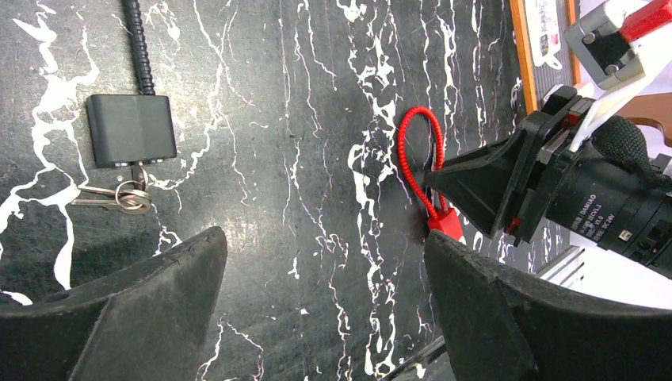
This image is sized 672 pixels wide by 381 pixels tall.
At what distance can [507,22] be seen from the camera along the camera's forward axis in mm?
411

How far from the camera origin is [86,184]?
16.3 cm

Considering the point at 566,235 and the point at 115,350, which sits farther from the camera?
the point at 566,235

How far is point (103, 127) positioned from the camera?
0.498 ft

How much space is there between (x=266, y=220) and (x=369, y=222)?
9.8 centimetres

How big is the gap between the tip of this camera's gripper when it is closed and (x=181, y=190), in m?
0.092

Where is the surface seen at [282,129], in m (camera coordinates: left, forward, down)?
(0.031, 0.228, -0.042)

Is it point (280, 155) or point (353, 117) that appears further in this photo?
point (353, 117)

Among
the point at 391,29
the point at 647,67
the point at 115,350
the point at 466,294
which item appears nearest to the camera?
the point at 115,350

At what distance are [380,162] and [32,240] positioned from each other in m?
0.230

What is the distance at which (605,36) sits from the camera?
17.2cm

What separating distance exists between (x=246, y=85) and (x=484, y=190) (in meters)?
0.188

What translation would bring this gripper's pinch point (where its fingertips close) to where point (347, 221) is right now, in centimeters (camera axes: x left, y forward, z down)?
(-1.6, 12.3, 0.4)

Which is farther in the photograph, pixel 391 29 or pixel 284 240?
pixel 391 29

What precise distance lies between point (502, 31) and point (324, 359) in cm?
41.1

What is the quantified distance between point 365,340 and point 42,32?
0.967ft

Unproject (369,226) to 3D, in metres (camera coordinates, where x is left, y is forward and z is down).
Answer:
(-0.034, 0.289, 0.028)

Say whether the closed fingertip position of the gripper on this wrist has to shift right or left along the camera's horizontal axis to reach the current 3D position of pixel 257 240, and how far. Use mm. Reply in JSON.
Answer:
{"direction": "left", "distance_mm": 44}

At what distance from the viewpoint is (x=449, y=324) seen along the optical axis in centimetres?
11.8

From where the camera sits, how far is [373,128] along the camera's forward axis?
28.2 centimetres

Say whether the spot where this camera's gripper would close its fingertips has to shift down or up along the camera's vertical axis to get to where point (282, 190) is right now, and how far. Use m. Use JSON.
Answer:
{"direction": "up", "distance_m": 0.020}

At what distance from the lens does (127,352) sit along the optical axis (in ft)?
0.252

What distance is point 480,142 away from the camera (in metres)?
0.395

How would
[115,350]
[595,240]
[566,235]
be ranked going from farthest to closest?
[566,235], [595,240], [115,350]

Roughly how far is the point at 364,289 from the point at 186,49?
220 mm

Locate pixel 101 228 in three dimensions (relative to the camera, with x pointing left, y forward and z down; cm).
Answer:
(11.3, 16.8, 1.7)

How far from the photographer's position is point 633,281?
0.625m
